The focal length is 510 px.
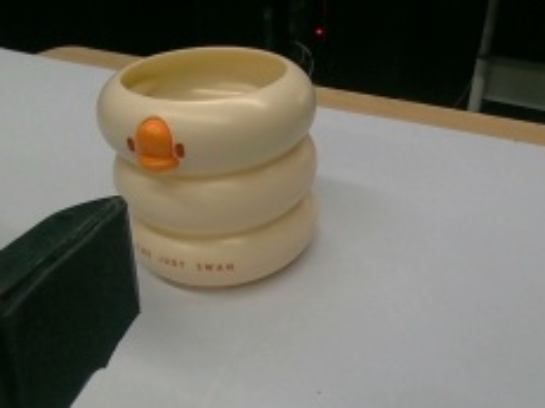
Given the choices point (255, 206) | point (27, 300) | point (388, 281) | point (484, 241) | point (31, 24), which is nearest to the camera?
point (27, 300)

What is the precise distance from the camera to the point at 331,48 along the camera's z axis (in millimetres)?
1981

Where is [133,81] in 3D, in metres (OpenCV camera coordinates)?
(-0.066, -0.059, 0.258)

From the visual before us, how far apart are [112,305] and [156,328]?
0.169m

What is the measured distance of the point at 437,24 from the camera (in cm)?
164.8

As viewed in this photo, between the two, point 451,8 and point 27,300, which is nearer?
point 27,300

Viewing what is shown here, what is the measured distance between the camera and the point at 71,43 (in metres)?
1.493

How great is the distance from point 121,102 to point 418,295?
16.4cm

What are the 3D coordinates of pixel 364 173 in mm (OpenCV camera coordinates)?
(66, -22, 357)

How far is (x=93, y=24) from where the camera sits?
1.502m

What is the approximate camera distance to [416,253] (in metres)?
0.276

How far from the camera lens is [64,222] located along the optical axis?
8.2 cm

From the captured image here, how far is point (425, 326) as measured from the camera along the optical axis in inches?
9.11

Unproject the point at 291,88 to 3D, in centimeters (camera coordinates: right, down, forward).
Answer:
(0.9, -5.2, 23.1)

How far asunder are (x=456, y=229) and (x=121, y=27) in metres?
1.446

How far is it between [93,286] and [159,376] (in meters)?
0.157

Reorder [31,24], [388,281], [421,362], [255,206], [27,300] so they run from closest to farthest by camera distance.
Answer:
[27,300] < [421,362] < [255,206] < [388,281] < [31,24]

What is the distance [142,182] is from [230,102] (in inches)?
2.19

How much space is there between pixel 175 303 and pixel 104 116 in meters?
0.094

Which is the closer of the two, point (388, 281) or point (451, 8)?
point (388, 281)

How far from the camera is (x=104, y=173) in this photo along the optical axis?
38.0 centimetres

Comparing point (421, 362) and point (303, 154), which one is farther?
point (303, 154)

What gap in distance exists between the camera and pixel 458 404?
0.643 feet
